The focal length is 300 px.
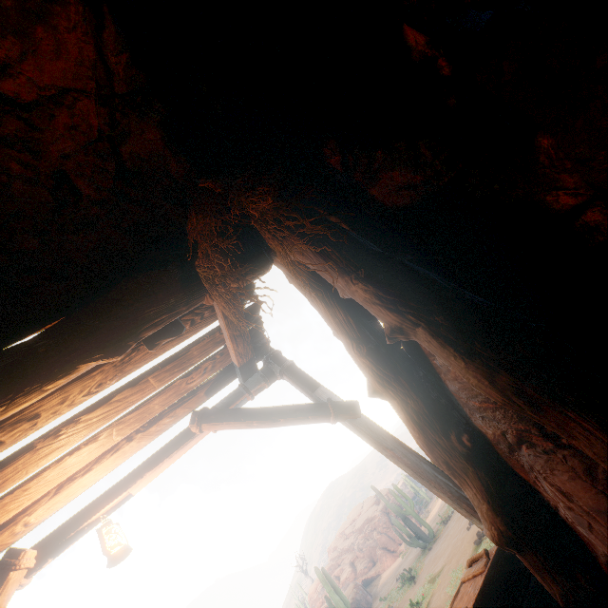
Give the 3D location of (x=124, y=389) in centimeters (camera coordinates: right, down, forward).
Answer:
(-187, 89, 317)

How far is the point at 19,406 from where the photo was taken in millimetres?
1913

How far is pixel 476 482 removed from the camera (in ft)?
7.93

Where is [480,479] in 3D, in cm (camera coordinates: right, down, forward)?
(139, 139, 240)

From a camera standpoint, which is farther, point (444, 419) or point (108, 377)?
point (108, 377)

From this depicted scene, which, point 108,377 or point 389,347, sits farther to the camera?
point 108,377

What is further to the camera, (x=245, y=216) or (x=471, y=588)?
(x=471, y=588)

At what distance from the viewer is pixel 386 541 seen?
24.9 metres

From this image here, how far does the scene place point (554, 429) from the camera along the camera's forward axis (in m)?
1.44

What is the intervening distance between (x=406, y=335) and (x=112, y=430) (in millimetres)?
3326

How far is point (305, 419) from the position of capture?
3.86 m

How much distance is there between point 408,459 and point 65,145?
4.14 metres

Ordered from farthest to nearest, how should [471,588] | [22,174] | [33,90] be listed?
[471,588], [22,174], [33,90]

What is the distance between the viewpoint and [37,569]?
313cm

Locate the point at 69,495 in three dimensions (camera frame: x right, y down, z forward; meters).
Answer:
(-2.59, 2.12, 3.37)

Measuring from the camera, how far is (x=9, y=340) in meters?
2.01

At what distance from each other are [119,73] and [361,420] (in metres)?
3.97

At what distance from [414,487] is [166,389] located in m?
36.0

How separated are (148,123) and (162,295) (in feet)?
3.70

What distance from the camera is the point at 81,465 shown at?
3273mm

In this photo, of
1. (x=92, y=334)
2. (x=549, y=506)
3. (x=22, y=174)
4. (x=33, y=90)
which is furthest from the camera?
(x=549, y=506)

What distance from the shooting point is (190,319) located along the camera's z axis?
10.8ft

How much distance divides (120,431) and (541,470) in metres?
3.94
